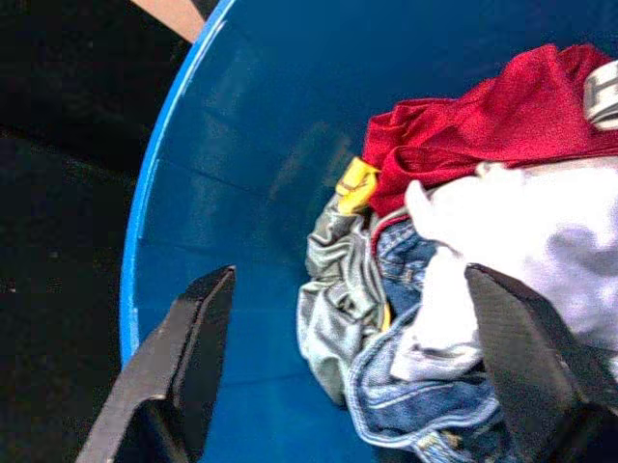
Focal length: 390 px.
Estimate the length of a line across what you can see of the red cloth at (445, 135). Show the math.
Physical size ≈ 14.0 cm
Edges: (363, 157), (582, 99)
Size in the image = √((582 − 363)² + (157 − 99)²) = 227 px
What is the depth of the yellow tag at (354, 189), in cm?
29.1
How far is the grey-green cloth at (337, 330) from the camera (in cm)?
28.1
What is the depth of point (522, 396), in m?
0.084
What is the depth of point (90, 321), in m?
0.317
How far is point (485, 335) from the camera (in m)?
0.105
